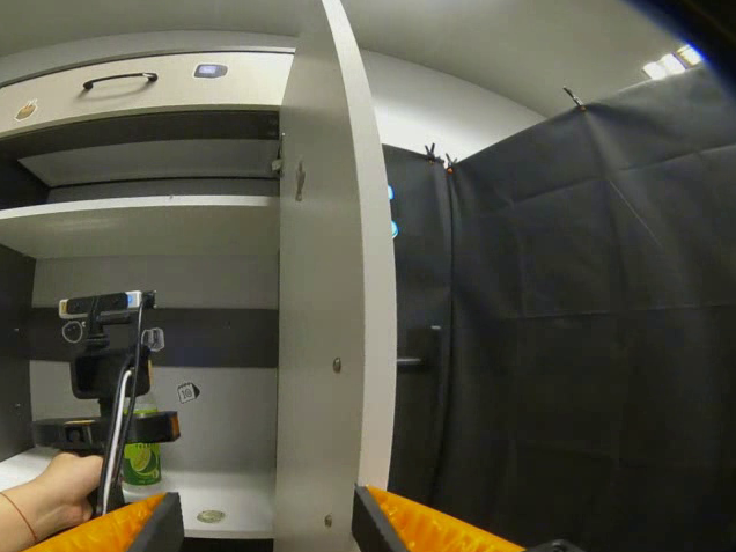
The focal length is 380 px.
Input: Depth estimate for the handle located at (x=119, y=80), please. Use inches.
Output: 15.5 inches
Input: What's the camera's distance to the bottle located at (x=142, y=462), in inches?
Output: 15.7 inches
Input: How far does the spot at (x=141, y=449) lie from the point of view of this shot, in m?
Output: 0.403 meters
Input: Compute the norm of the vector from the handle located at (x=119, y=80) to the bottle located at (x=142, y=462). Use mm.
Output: 664 millimeters
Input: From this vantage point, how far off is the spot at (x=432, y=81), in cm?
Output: 181.7 centimeters
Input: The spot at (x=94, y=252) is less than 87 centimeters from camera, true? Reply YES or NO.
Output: YES
